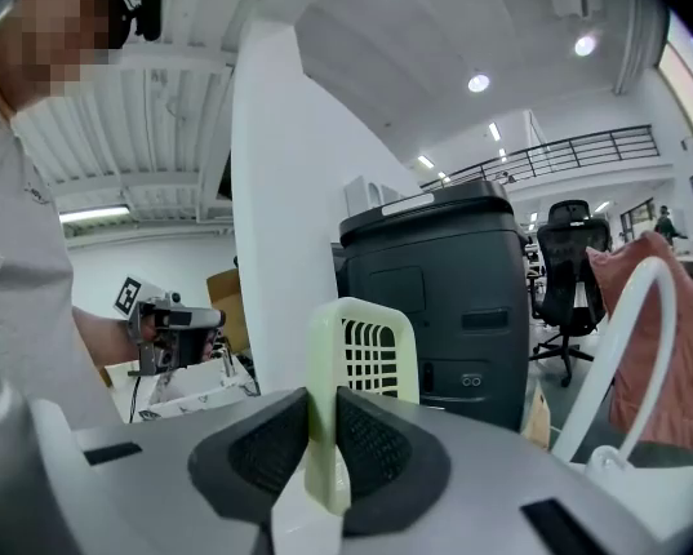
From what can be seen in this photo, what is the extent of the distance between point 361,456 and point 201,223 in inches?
148.34

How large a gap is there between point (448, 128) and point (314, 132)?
5.37 metres

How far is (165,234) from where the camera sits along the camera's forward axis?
2.46m

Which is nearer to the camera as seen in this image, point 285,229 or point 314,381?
point 314,381

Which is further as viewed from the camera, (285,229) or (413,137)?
(413,137)

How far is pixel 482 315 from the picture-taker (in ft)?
1.39

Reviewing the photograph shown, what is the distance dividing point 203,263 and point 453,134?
6.49 m

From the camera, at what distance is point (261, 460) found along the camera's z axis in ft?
0.18

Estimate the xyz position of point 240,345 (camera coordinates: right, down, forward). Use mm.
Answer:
(-826, 530, 1345)

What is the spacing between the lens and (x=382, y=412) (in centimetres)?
7.3

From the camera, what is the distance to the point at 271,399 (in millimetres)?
82

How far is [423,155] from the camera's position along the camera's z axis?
16.168 ft

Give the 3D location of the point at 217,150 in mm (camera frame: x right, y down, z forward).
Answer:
(-1211, -1263, 1482)

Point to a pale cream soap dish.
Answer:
(359, 342)

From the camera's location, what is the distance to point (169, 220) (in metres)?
2.61

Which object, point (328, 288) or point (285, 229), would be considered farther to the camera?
point (328, 288)

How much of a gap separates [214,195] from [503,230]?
9.622 ft

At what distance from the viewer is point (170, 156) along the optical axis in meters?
1.49
